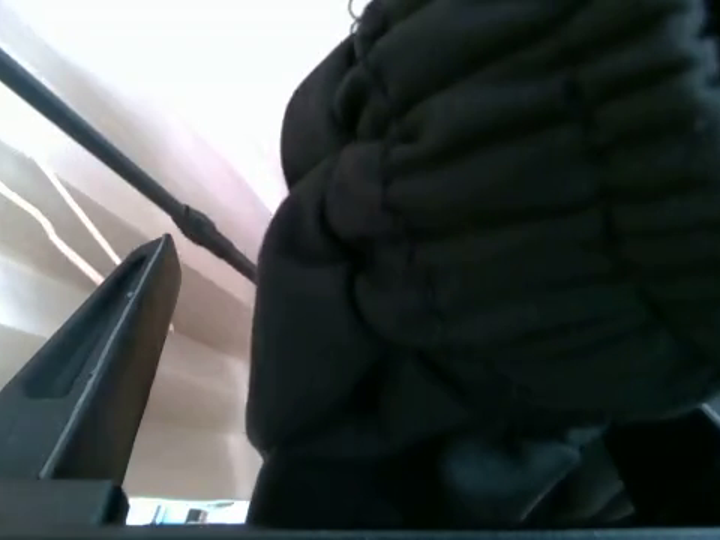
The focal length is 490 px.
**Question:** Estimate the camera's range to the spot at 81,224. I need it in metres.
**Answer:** It's 0.681 m away.

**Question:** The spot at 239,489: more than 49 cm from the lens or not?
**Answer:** yes

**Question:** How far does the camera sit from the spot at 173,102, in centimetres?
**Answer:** It's about 77.6 cm away.

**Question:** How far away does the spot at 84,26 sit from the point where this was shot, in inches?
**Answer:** Depth: 25.0 in.

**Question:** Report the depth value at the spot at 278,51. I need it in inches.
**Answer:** The spot at 278,51 sits about 41.0 in away.

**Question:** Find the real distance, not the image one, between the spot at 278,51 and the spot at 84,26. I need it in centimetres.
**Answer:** Estimated: 47.2 cm.

